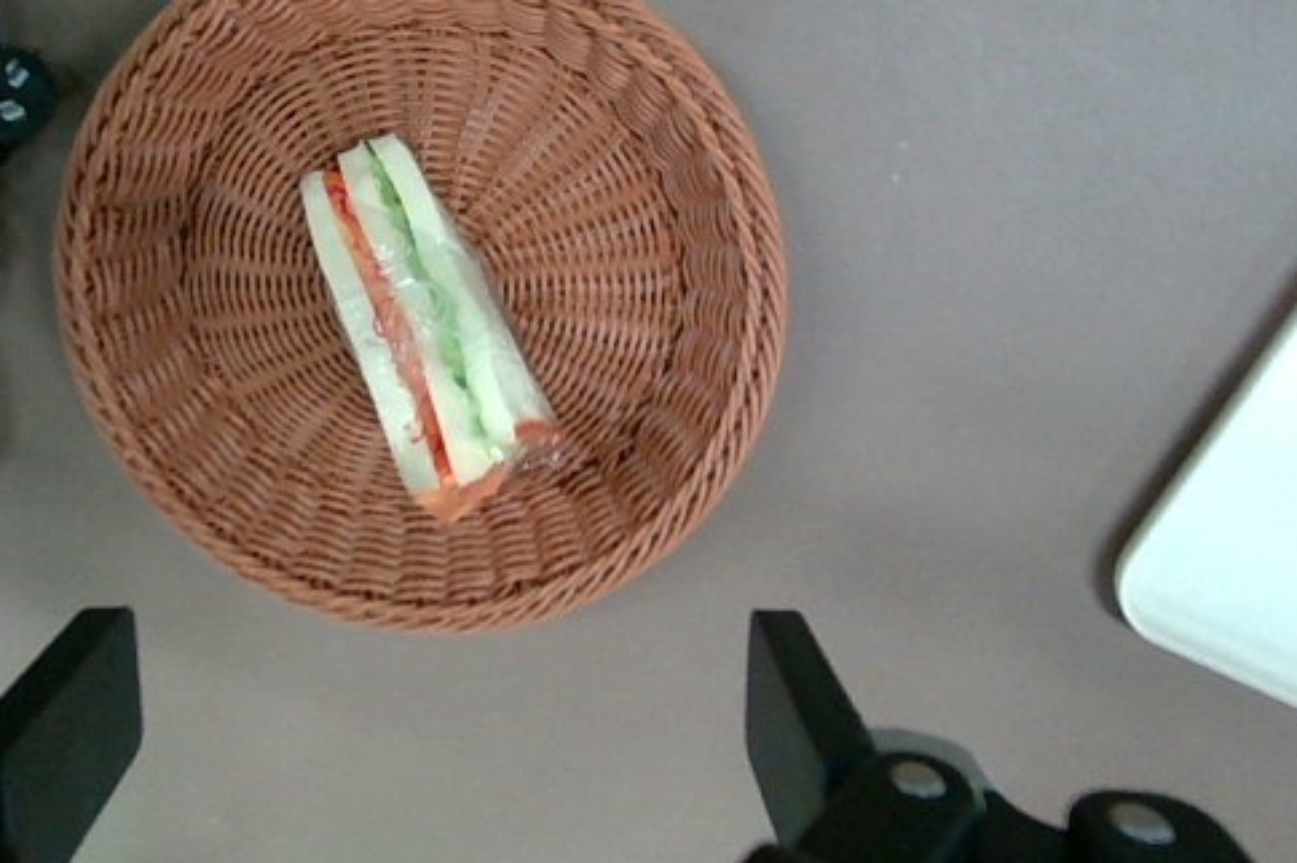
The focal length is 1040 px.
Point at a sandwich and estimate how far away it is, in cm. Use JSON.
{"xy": [454, 392], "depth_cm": 35.8}
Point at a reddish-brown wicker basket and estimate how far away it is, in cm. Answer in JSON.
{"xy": [566, 124], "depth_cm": 42.8}
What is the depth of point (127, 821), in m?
0.564
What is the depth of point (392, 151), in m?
0.412
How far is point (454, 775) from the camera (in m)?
0.541
